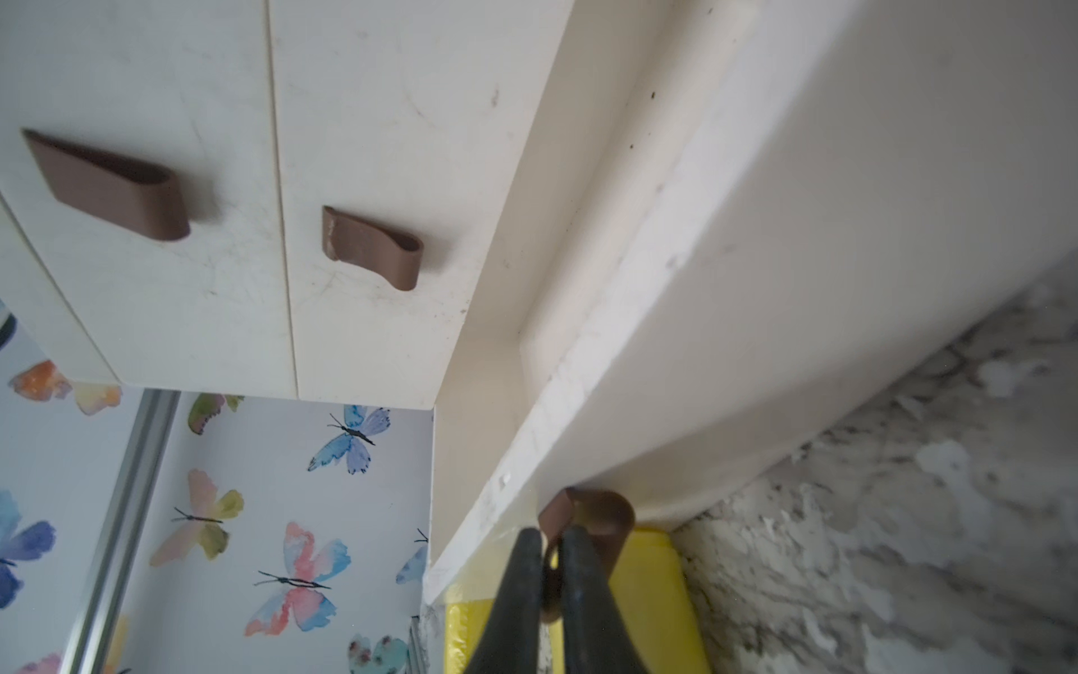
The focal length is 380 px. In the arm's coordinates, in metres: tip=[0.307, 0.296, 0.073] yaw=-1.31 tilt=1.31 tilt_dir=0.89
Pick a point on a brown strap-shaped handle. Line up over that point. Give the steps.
Brown strap-shaped handle: pixel (357, 242)
Going straight down, the gripper lands at: (618, 549)
Gap right in the image ~ -0.039 m
Gap up in the image ~ 0.096 m
Image right, in the arm's axes = (cos(yaw), sin(yaw)) = (cos(-1.31), sin(-1.31)) = (0.258, -0.966)
Image up, in the arm's axes = (-sin(yaw), cos(yaw)) = (0.966, 0.258)
Move = gap right * image right + gap up * image up = -0.039 * (0.258, -0.966) + 0.096 * (0.966, 0.258) = (0.083, 0.062) m
Target = tip + move = (0.307, 0.296) + (0.083, 0.062) = (0.390, 0.358) m
Length of the move = sqrt(0.083**2 + 0.062**2) = 0.104 m
Lined up before moving (within 0.02 m)? 0.104 >= 0.02, so no
